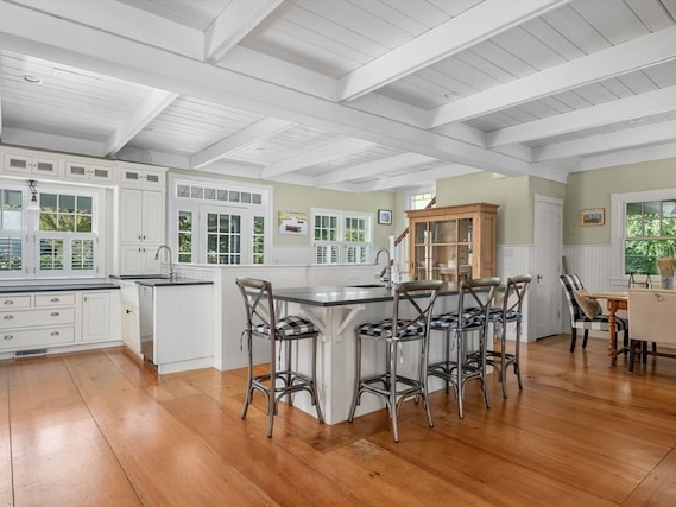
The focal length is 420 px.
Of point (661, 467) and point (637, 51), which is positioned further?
point (637, 51)

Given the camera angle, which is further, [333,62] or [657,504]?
[333,62]

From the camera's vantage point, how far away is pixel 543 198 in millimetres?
5960

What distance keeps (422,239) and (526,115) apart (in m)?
2.47

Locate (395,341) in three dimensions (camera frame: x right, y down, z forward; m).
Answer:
(0.35, 0.54, 2.62)

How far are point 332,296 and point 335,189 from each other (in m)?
5.19

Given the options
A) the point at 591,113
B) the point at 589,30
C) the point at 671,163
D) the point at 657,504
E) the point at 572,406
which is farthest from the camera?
the point at 671,163

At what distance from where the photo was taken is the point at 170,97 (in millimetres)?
3459

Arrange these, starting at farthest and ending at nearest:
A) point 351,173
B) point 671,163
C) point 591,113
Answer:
point 351,173, point 671,163, point 591,113

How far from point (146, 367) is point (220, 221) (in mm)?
2829

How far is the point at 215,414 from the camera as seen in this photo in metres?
2.97

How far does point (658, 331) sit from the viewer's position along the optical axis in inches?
161

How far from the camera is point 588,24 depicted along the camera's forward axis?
264 cm

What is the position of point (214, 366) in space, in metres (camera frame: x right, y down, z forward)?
(-1.24, 1.13, 4.20)

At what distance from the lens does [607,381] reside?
394cm

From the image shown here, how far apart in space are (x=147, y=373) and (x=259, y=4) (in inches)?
132

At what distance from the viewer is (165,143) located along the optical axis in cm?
539

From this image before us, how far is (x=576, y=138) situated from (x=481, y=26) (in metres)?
3.52

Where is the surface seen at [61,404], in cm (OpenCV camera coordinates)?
(-209, 114, 314)

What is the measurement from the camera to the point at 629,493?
208cm

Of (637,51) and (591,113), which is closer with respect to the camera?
(637,51)

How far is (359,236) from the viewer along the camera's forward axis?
838cm

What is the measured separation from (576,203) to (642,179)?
0.84 m
